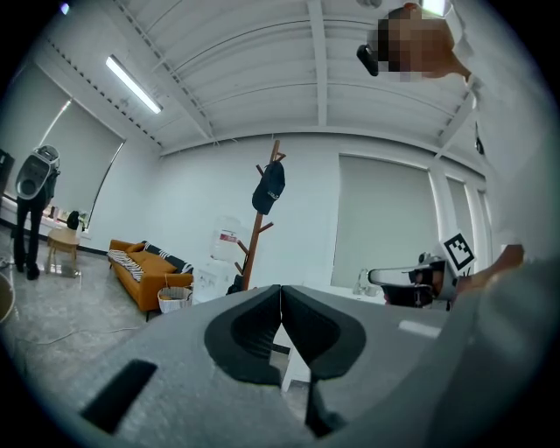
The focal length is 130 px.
How much more remote from the camera is the spot at pixel x=311, y=168 than the stand located at x=255, y=237?
Roughly 0.96 m.

Which is farther from the spot the photo was taken from, the spot at pixel x=174, y=136 or the spot at pixel x=296, y=217?
My answer is the spot at pixel x=174, y=136.

Tell me which of the spot at pixel x=400, y=216 and the spot at pixel x=171, y=171 is more distant from the lens.
My answer is the spot at pixel x=171, y=171.

I need the actual distance from the spot at pixel x=386, y=148 to the stand located at x=255, y=237, not the on-screen one.
Roughly 2.21 m in a straight line.

Need depth of the spot at pixel x=386, y=148 from the camera.
It's about 1.47 m away.

Distance from the spot at pixel x=296, y=217 to the spot at pixel x=400, y=216?
The distance is about 1.32 m.

